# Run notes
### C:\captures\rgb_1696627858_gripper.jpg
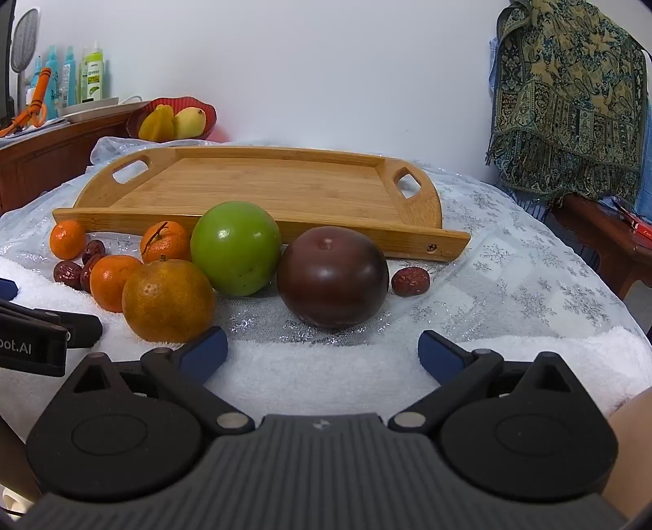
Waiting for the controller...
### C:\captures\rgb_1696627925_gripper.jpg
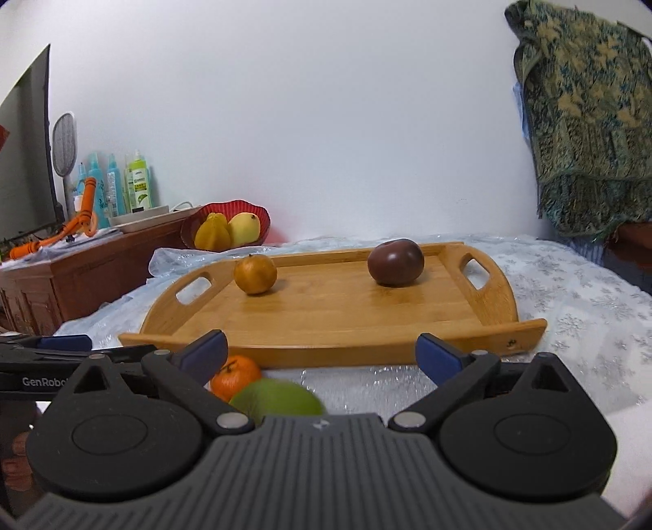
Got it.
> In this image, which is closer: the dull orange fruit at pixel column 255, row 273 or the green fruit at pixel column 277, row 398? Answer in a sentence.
Comparing the dull orange fruit at pixel column 255, row 273 and the green fruit at pixel column 277, row 398, the smaller distance from the camera belongs to the green fruit.
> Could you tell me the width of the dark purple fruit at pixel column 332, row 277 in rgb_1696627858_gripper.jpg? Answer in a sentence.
From the image, the width of the dark purple fruit at pixel column 332, row 277 in rgb_1696627858_gripper.jpg is estimated at 6.3 cm.
